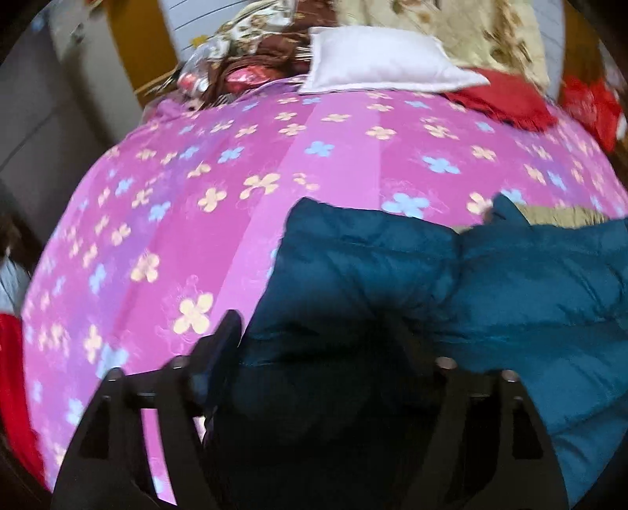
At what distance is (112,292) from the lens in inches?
7.47

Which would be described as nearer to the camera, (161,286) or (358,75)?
(161,286)

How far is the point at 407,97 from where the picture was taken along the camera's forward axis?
14.30 inches

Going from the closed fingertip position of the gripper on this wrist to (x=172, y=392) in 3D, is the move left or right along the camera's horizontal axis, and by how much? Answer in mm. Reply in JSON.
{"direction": "left", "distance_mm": 42}

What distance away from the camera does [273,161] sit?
0.875 ft

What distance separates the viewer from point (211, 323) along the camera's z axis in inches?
6.24

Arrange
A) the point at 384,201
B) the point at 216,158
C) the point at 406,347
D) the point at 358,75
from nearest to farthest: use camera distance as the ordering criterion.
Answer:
the point at 406,347 → the point at 384,201 → the point at 216,158 → the point at 358,75

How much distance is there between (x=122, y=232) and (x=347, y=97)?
1.416 ft

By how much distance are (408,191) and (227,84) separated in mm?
601

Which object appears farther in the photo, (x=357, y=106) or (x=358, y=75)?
(x=358, y=75)

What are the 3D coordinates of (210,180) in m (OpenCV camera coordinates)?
(-0.121, -0.093, 0.266)

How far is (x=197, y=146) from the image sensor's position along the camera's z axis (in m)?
0.341

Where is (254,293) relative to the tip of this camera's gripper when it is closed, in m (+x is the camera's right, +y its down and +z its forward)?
(-0.039, -0.009, 0.037)

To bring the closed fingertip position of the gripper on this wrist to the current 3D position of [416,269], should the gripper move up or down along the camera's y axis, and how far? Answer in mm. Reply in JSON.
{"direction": "up", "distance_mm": 28}

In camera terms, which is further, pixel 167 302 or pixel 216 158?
pixel 216 158

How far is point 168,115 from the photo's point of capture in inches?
19.52

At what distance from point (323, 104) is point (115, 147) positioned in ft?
1.585

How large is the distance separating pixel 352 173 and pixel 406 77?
0.366 m

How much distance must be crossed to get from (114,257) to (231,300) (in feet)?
0.613

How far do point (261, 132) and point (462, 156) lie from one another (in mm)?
284

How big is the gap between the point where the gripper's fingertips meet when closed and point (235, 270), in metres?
0.082

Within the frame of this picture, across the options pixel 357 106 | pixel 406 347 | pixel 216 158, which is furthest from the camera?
pixel 357 106

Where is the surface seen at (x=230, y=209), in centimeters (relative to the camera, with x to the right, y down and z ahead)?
(-7.8, -4.8, 22.6)

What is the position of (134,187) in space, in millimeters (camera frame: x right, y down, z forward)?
(-288, -116, 310)

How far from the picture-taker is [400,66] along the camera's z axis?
14.62 inches

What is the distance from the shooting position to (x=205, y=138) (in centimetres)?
35.4

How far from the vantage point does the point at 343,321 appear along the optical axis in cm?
11.9
